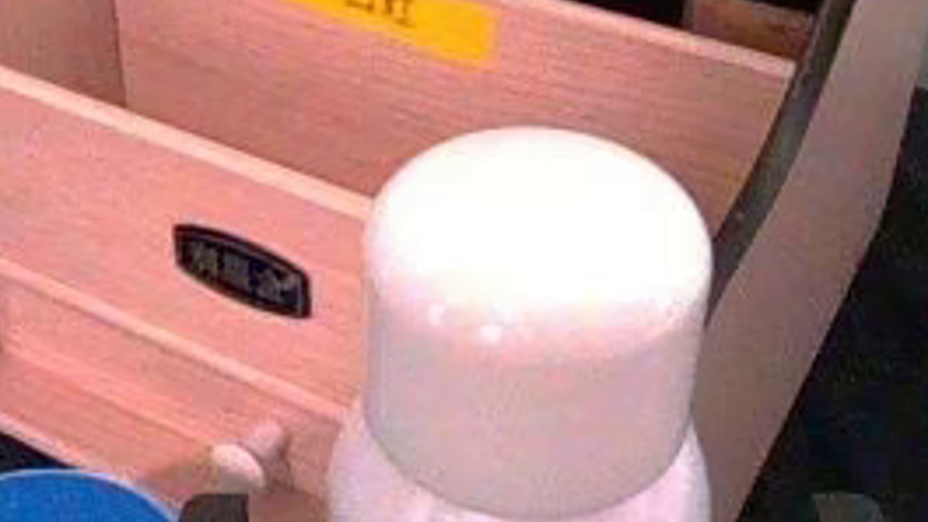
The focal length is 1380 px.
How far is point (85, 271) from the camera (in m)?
0.275
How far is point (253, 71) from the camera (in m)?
0.307
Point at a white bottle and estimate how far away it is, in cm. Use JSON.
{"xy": [516, 502], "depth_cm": 13.9}
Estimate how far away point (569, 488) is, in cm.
13.6
